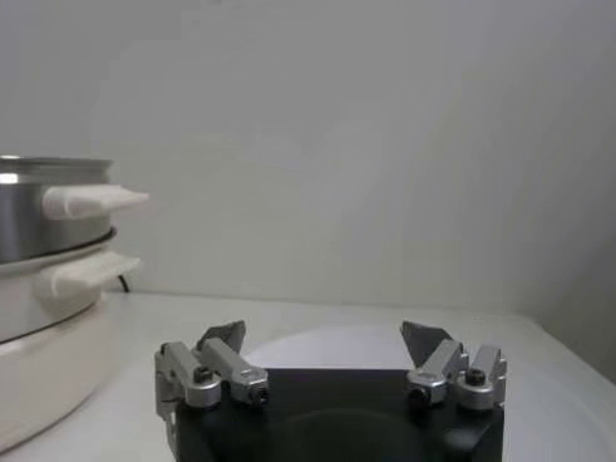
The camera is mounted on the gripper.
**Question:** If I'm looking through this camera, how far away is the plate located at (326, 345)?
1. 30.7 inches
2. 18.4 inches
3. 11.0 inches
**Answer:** 2.

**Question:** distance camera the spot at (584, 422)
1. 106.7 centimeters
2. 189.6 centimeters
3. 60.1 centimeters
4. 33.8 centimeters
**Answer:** 4.

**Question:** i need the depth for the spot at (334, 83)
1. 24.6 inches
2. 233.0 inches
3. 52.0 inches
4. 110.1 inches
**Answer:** 1.

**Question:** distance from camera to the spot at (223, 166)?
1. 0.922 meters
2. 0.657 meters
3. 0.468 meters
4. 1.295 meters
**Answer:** 2.

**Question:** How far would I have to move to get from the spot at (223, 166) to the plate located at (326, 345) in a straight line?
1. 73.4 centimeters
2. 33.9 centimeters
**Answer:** 2.

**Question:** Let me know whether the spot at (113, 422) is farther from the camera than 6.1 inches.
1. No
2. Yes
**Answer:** 2.

